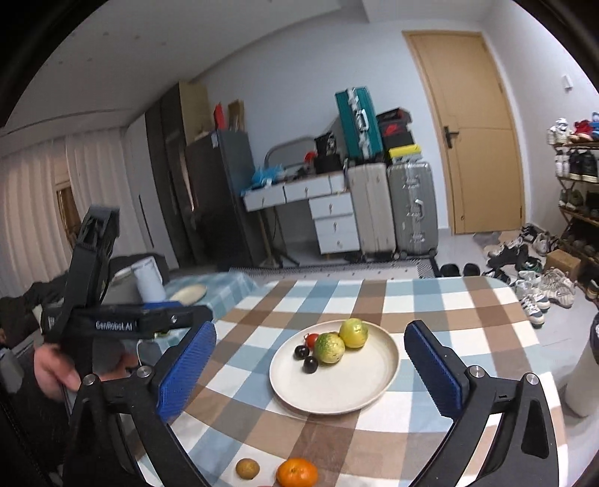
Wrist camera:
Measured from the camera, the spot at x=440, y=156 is 174 cm away.
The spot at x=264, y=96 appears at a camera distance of 202 cm.
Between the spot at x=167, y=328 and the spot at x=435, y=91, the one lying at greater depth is the spot at x=435, y=91.
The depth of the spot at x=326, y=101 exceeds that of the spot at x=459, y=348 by 159 cm.
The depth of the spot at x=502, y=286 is 38 cm.
